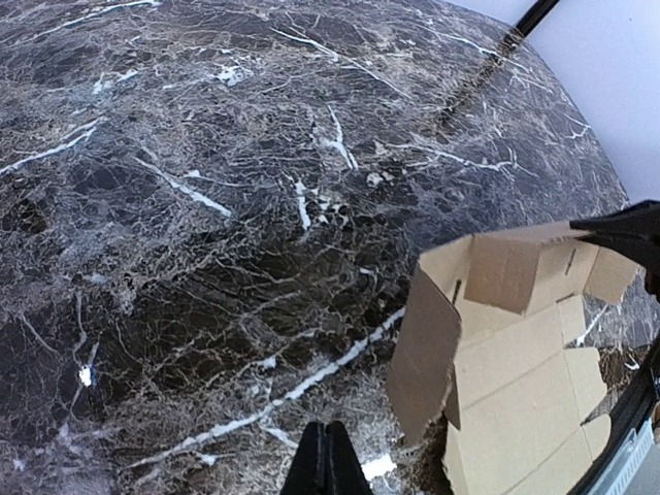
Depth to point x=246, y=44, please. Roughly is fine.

12 in

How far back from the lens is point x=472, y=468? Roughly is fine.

9 in

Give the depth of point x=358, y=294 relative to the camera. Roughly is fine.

10 in

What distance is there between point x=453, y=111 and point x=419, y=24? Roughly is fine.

7 in

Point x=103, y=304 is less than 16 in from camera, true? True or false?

true

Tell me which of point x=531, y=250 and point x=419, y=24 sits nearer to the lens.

point x=531, y=250

